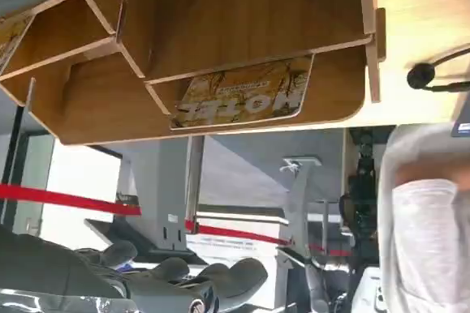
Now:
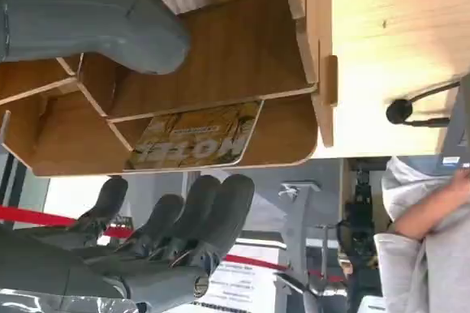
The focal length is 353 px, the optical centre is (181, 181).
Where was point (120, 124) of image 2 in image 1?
[157, 86]
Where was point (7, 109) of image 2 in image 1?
[33, 76]
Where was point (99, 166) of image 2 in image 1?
[132, 132]
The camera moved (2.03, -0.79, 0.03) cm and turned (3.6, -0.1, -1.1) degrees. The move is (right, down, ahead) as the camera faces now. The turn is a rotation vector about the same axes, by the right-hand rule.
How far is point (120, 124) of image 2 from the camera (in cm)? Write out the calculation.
In image 1: (157, 86)
Lens distortion: small
Without the rotation = (157, 86) rotated by (-3.6, 0.1, 1.1) degrees = (160, 109)
Disparity in x = 160 - 120 = 40 px
Pixels from centre = 160 - 181 = -21 px
Depth = (focal length · move right - pixels from centre · move ahead) / disparity = (353 · 2.03 - (-21) · 0.03) / 40 = (716.59 - (-0.63)) / 40 = 717.22 / 40 = 17.9 cm
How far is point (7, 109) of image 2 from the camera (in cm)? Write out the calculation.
In image 1: (33, 76)
Lens distortion: small
Without the rotation = (33, 76) rotated by (-3.6, 0.1, 1.1) degrees = (38, 97)
Disparity in x = 38 - 7 = 31 px
Pixels from centre = 38 - 181 = -143 px
Depth = (focal length · move right - pixels from centre · move ahead) / disparity = (353 · 2.03 - (-143) · 0.03) / 31 = (716.59 - (-4.29)) / 31 = 720.88 / 31 = 23.3 cm
